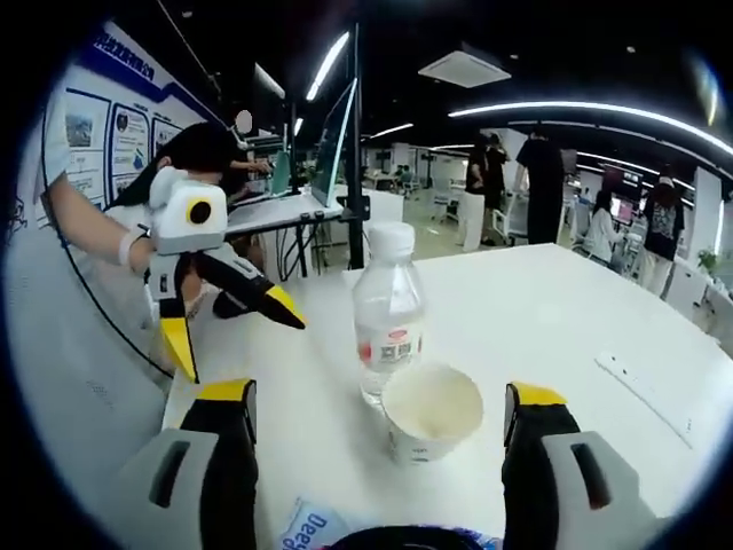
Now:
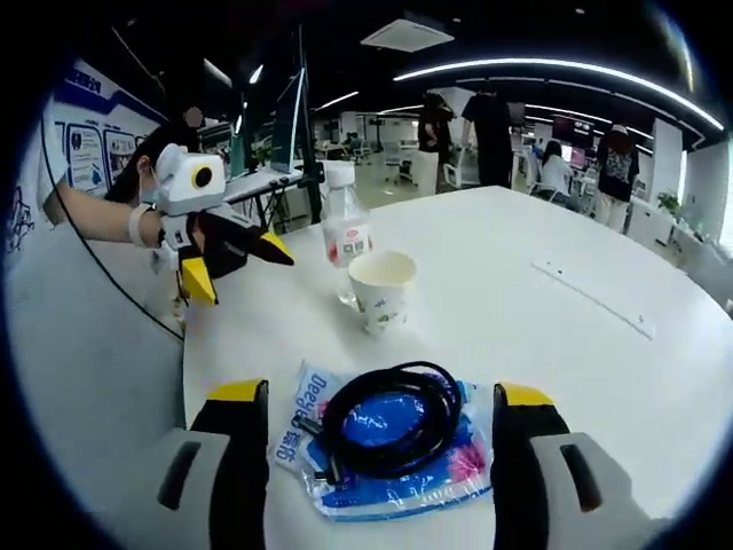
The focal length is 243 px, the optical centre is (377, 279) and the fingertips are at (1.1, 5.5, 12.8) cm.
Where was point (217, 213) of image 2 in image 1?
[215, 256]
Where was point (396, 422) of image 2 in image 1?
out of view
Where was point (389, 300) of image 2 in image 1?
[434, 450]
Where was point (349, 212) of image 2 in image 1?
[398, 301]
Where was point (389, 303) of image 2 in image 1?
[433, 451]
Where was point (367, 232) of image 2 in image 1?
[419, 331]
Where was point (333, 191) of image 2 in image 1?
[378, 264]
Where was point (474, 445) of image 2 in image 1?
out of view
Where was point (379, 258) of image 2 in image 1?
[431, 384]
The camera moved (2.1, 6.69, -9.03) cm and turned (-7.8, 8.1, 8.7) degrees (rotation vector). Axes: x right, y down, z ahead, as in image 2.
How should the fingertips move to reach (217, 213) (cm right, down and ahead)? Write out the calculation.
Same point in image 1: (215, 256)
Lens distortion: large, but it has little effect on this depth
Without the rotation = (215, 256) rotated by (7.8, -8.1, -8.7) degrees = (152, 249)
Parallax in x = 152 - 217 = -65 px
Pixels from centre = 152 - 377 = -225 px
Depth = (focal length × move right - pixels from centre × move ahead) / parallax = (243 × 2.1 - (-225) × (-9.03)) / (-65) = (510.3 - 2031.75) / (-65) = -1521.45 / (-65) = 23.4 cm
Right of the camera ≈ -19.0 cm
Down from the camera ≈ -7.8 cm
Offset = (right, down, depth) - fingertips = (-19.0, -7.8, 23.4) - (1.1, 5.5, 12.8) = (-20.1, -13.3, 10.6) cm
Would the fingertips close on that exact spot? no
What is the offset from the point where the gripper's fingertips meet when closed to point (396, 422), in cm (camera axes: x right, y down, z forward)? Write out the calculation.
Same point in image 1: out of view, so can't triangulate
Depth ≈ 17.1 cm
Right of the camera ≈ 1.6 cm
Down from the camera ≈ 11.5 cm
Offset = (right, down, depth) - fingertips = (1.6, 11.5, 17.1) - (1.1, 5.5, 12.8) = (0.5, 6.0, 4.3) cm
Would the fingertips close on that exact spot? no
